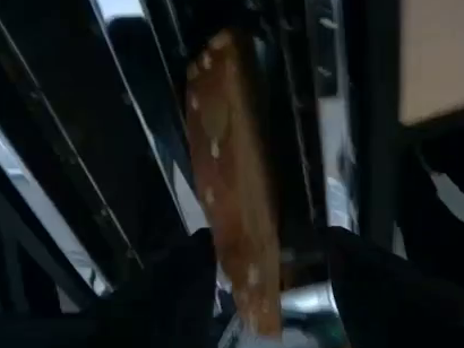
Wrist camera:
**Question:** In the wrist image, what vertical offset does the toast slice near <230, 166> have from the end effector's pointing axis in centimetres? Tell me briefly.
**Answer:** Moving 2.6 centimetres up aligns it.

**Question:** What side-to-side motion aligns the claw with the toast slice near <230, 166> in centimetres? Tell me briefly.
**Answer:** Best guess: 1.4 centimetres left.

